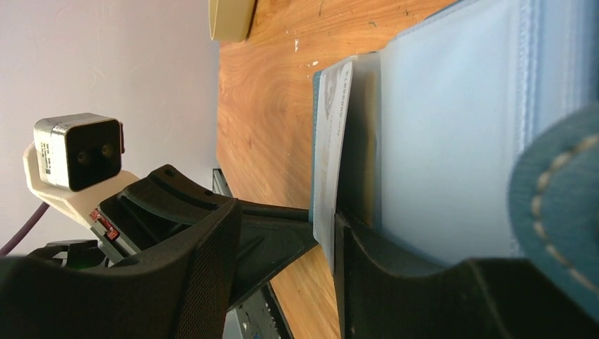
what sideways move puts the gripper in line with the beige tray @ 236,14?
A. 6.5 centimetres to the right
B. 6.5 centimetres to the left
B
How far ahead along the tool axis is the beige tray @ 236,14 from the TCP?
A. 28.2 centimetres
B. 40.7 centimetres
A
